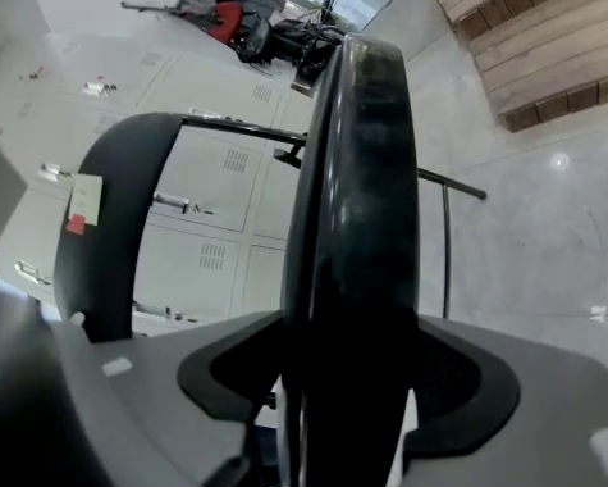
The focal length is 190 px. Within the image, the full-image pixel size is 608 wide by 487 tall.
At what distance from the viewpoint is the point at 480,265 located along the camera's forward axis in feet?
1.205

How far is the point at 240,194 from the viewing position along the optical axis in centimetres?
56.6

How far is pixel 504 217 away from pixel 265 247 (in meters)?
0.667

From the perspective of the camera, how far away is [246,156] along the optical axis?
0.572 meters

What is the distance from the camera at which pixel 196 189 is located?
1.700 feet

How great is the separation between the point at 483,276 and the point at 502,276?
0.163ft

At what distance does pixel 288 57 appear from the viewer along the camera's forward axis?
0.948m

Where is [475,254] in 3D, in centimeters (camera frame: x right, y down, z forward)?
(44.1, 4.2, 38.4)

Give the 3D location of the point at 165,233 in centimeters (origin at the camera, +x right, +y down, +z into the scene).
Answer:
(-37.3, -1.7, 48.7)

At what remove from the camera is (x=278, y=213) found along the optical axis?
0.610 meters

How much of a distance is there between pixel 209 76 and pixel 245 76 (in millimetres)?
130

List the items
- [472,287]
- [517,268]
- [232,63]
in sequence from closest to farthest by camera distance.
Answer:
[517,268] < [472,287] < [232,63]

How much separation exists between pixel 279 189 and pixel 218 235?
0.765 ft

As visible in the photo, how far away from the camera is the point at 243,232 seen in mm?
569

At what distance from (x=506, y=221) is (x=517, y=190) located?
3.36 inches

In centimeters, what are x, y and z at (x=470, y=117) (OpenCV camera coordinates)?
(51.3, -39.6, 38.6)

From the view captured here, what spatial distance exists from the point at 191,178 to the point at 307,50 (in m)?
1.097

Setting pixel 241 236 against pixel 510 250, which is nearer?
pixel 510 250

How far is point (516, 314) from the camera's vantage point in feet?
0.887

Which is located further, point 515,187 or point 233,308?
point 233,308

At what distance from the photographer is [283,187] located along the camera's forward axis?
2.027 ft

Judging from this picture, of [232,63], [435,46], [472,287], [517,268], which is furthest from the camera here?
[232,63]

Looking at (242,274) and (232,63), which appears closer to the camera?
(242,274)
